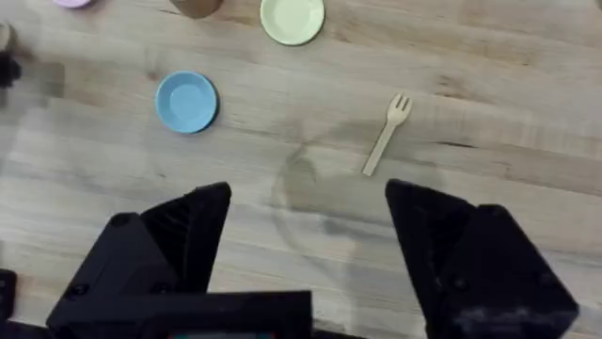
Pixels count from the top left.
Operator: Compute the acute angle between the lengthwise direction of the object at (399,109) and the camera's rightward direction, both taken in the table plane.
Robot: 63°
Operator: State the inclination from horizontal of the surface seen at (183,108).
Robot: 1°
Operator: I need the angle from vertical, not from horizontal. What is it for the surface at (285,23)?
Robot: 88°
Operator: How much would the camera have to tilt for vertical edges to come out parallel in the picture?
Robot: 85°
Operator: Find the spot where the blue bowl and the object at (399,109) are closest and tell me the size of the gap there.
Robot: 0.200 metres
